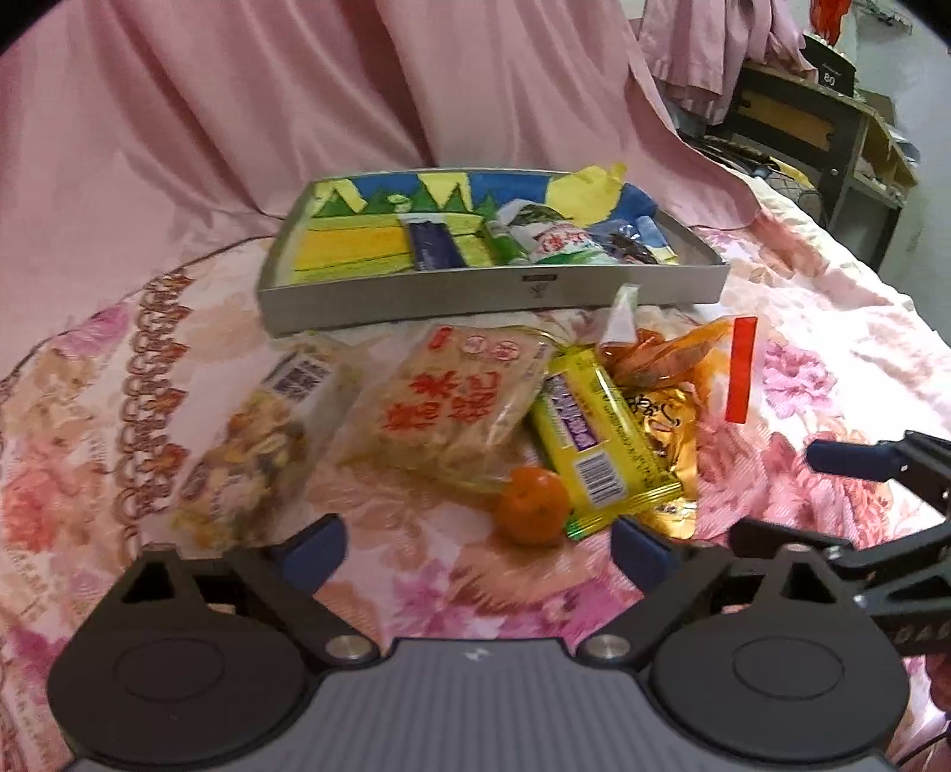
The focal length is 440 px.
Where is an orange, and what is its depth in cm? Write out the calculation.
Location: (531, 504)
Edges: (518, 543), (550, 471)
Size in the image = √((550 - 518)² + (543 - 471)²) = 79 px
True size ≈ 3.4 cm
Depth = focal length · true size / size in the image = 440 · 3.4 / 79 = 18.9 cm
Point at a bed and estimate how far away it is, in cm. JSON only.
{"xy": [832, 309], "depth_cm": 36.1}
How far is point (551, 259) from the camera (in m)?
0.322
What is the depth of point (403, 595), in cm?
16.7
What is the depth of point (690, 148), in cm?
42.6
